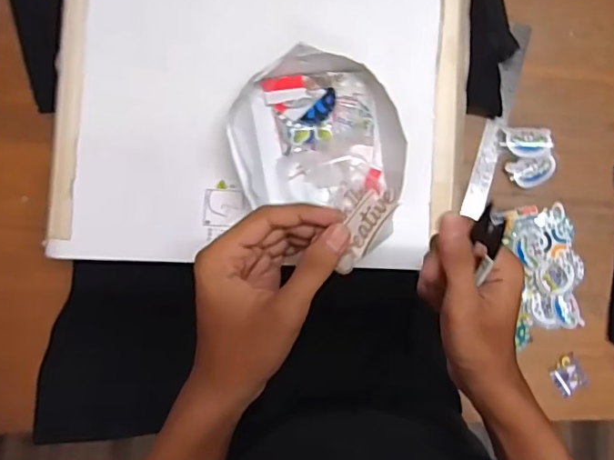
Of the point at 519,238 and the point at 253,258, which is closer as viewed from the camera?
the point at 253,258

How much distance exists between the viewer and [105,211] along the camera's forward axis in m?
0.58

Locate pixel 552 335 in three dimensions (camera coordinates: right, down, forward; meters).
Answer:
(0.335, 0.144, 0.680)

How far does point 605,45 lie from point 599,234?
0.28 meters

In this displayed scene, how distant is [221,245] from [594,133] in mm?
587

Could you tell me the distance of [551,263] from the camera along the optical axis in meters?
0.68

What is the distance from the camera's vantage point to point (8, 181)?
0.74 meters

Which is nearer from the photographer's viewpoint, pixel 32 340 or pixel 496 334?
pixel 496 334

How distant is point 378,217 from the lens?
344 mm

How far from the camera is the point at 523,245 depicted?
2.240 ft

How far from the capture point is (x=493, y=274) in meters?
0.35

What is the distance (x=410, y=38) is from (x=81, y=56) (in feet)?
1.06

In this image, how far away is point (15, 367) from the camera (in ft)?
2.48

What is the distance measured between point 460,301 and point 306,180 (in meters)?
0.24

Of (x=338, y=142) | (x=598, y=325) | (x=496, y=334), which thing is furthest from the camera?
(x=598, y=325)

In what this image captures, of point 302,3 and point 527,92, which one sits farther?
point 527,92

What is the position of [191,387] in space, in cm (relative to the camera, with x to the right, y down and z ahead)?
(-6.7, 9.7, 35.6)

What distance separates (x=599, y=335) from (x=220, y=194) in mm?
529

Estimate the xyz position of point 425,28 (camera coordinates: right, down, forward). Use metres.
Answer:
(0.127, -0.214, 0.545)

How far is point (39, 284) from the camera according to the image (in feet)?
2.49

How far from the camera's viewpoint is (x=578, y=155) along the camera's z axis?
0.69 metres

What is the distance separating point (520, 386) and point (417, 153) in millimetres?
272

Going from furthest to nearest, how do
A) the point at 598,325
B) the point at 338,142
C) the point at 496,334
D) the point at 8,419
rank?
the point at 8,419 → the point at 598,325 → the point at 338,142 → the point at 496,334
